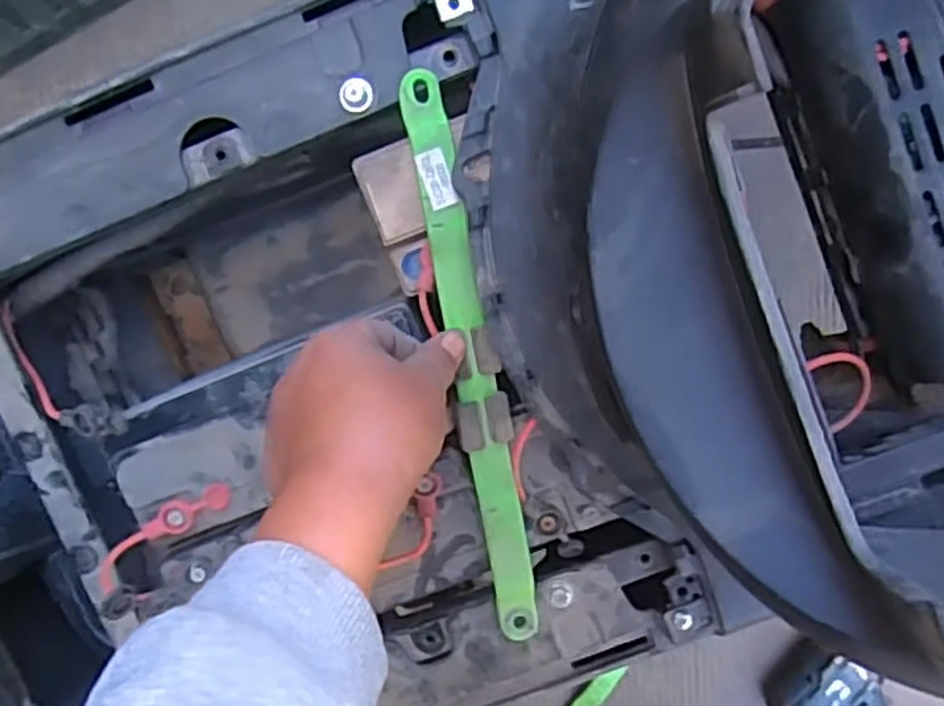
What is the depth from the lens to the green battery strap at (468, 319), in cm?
41.2
